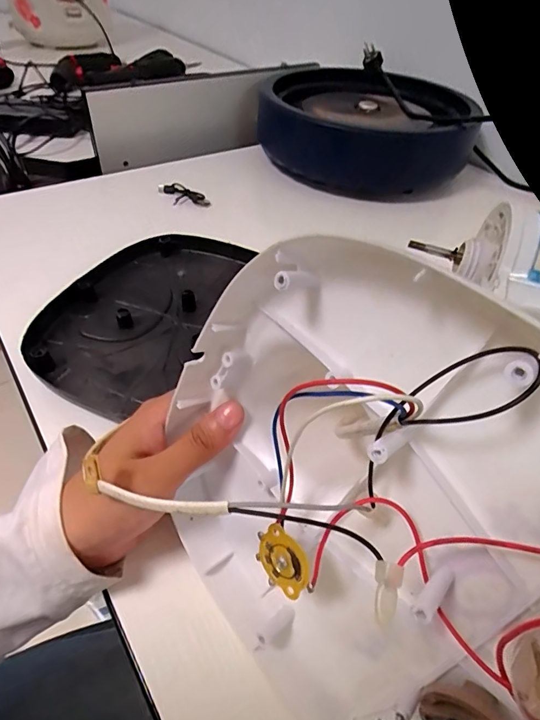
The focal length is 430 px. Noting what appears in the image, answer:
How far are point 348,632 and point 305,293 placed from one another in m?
0.160

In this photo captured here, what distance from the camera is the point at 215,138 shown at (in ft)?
2.410

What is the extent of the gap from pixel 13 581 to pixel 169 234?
0.332m

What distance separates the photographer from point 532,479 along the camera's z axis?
14.7cm

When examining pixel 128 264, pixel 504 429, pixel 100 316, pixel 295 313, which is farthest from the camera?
pixel 128 264

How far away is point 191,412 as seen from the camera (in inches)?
9.05

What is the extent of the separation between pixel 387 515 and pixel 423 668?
66 mm

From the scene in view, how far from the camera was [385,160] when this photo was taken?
0.549 metres

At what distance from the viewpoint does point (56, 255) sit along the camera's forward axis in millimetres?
646

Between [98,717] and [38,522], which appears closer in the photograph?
[38,522]

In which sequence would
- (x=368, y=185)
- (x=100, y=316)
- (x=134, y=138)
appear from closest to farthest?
(x=100, y=316) < (x=368, y=185) < (x=134, y=138)

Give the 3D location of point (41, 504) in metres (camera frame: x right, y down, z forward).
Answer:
(-0.112, 0.070, 0.210)

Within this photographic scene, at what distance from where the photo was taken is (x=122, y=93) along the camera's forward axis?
0.589 meters

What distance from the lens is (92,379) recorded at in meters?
0.325

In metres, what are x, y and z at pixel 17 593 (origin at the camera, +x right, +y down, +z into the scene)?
(-0.121, 0.111, 0.206)

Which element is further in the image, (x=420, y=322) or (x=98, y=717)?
(x=98, y=717)

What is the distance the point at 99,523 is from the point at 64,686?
280 mm

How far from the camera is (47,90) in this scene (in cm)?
73.1

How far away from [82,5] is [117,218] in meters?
0.694

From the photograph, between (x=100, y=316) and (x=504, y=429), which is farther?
(x=100, y=316)

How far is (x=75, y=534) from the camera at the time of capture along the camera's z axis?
0.651ft

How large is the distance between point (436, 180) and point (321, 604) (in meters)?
0.555

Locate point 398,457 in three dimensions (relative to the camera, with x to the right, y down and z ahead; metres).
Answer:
(0.051, 0.039, 0.174)
